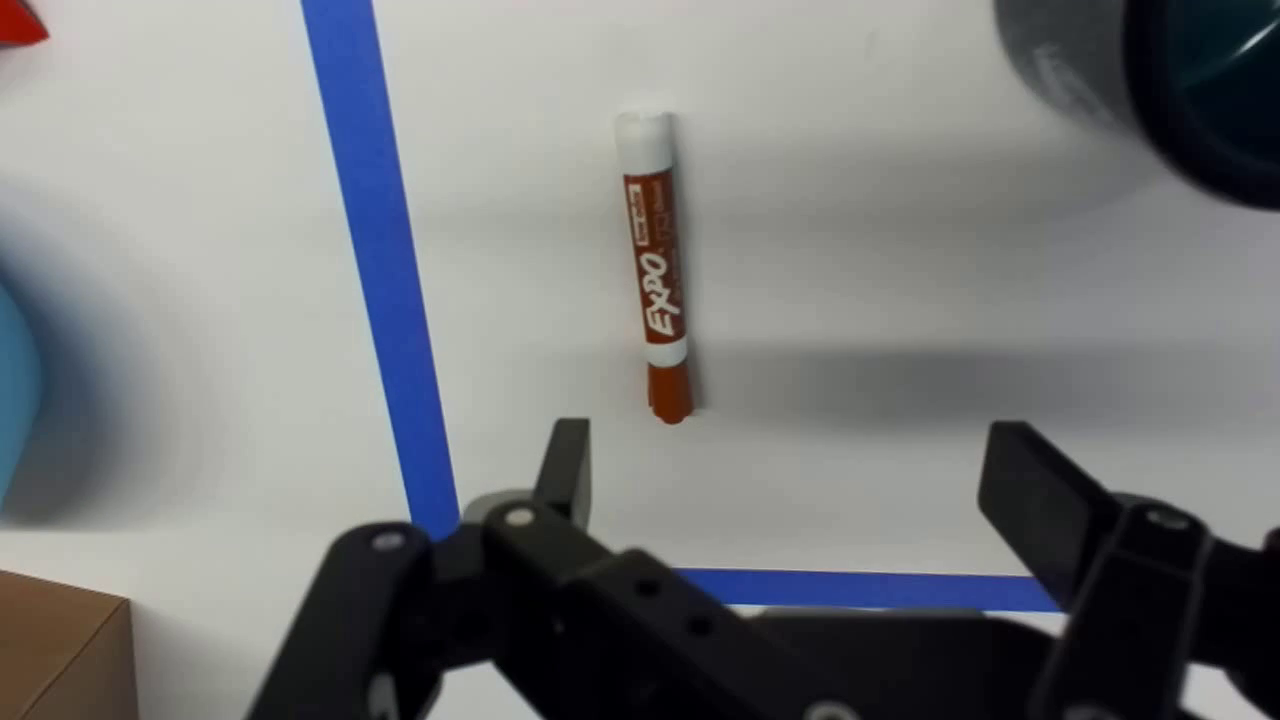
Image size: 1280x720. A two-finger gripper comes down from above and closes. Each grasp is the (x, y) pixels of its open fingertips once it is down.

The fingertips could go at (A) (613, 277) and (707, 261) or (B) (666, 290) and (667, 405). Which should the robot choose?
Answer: A

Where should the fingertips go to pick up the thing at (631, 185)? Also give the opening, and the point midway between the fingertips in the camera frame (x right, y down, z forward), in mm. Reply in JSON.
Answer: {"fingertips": [[612, 285], [712, 276]], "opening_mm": 39, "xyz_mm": [7, -32, 281]}

